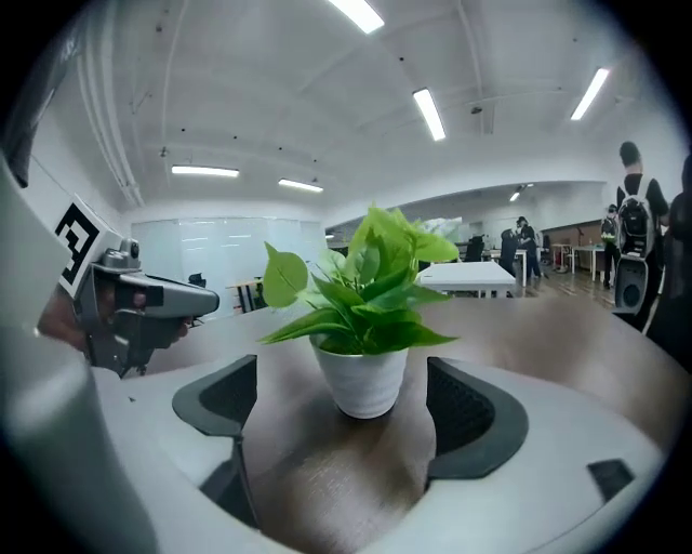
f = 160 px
Who is nearer to the camera, point (406, 200) or the potted plant at (362, 374)? Reply in plain English. Don't guess: give "can't see it" if it isn't shown.
It looks like the potted plant at (362, 374) is nearer.
